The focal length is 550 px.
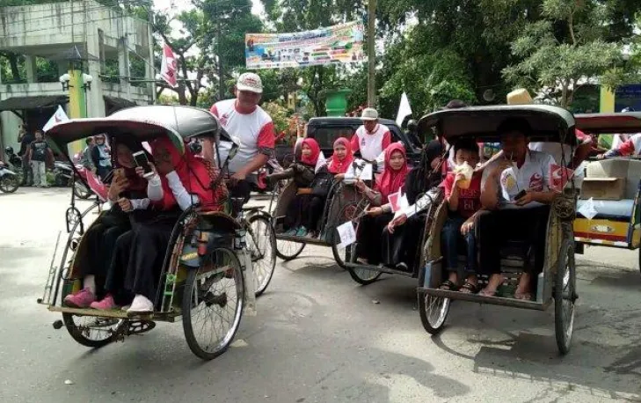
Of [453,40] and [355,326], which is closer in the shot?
[355,326]

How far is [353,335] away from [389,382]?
0.95 meters

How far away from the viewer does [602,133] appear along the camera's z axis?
260 inches

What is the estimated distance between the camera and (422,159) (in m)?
5.55

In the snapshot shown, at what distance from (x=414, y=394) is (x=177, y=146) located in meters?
2.26

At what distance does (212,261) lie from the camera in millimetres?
4312

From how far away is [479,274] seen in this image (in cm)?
455

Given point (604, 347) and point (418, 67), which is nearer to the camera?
point (604, 347)

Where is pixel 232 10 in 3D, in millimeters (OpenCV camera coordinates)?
(-4459, -9698, 27938)

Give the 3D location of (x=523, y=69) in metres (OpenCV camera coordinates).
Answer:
(4.43, -2.87, 12.02)

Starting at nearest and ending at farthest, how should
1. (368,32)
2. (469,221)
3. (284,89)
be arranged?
(469,221) → (368,32) → (284,89)

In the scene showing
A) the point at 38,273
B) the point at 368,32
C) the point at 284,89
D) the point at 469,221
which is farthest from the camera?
the point at 284,89

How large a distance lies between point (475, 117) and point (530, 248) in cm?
124

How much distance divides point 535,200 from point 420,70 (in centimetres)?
1252

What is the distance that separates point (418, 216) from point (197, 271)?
2363 mm

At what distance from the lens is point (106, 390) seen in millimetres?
3658

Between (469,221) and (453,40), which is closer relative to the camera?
(469,221)

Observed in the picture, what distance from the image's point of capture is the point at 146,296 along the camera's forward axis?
3736 mm

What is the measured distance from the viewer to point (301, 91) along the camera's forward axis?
28.0 metres

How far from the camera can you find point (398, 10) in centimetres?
1648

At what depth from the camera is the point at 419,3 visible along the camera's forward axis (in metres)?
16.0

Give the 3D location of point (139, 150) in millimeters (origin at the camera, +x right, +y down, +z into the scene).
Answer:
(-1404, -392, 4270)

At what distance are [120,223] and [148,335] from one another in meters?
1.08
